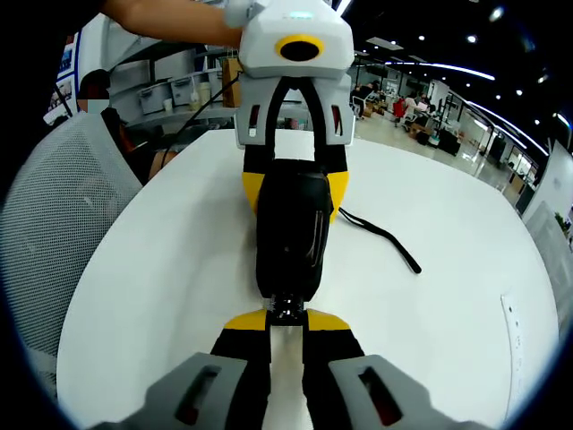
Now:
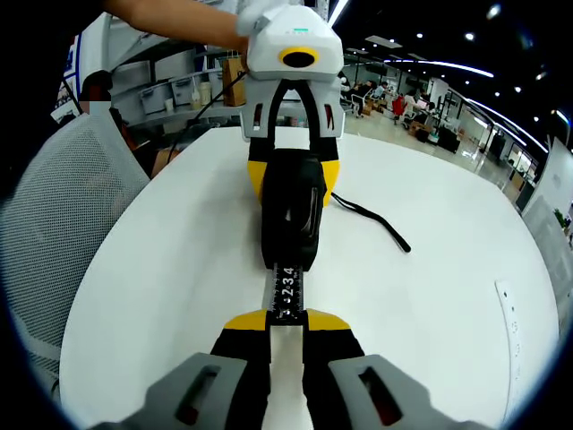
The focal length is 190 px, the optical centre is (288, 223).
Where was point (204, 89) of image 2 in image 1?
[203, 89]
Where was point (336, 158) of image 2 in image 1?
[344, 169]
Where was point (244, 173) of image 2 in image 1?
[240, 182]
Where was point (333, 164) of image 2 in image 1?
[341, 176]
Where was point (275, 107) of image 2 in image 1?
[274, 110]
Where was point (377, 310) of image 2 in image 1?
[383, 332]
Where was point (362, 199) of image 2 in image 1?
[367, 209]
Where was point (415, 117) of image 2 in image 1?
[416, 120]
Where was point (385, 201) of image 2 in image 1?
[391, 210]
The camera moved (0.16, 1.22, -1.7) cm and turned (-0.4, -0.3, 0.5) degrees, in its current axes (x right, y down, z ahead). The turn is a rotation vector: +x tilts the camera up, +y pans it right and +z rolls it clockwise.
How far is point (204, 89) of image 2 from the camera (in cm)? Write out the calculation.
In image 1: (203, 89)
Lens distortion: too large to triangulate
Depth by eye ≈ 82.2 cm
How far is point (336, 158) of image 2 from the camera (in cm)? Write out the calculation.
In image 1: (344, 169)
Lens distortion: small
Without the rotation = (344, 169) rotated by (0.4, 0.3, -0.5) degrees = (345, 167)
Shift in x = 345 - 336 = 9 px, too small to triangulate
Depth by eye ≈ 17.4 cm
